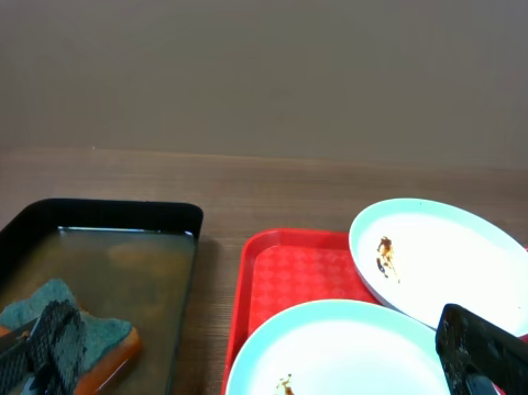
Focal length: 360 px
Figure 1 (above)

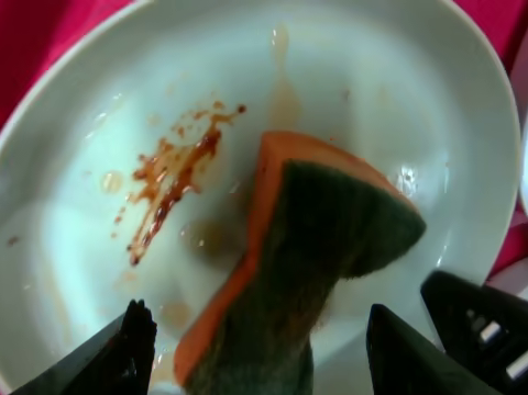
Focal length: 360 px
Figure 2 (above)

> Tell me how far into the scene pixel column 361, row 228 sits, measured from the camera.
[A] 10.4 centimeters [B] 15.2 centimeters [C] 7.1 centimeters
A
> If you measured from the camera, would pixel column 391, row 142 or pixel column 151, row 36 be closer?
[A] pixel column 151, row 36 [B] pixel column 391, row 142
A
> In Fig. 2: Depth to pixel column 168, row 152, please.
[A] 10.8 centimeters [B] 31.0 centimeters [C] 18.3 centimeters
A
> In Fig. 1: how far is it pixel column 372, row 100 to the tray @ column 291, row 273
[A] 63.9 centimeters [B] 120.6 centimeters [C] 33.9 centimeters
C
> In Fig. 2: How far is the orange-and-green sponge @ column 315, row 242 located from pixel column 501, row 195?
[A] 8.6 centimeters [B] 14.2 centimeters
A
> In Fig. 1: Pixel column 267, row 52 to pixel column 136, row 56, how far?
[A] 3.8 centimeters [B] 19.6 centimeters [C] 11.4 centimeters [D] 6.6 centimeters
B
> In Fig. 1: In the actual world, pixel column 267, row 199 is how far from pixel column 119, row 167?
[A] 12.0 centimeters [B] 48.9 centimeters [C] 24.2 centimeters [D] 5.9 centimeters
C
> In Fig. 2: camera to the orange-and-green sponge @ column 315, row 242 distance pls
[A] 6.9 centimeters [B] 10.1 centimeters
B
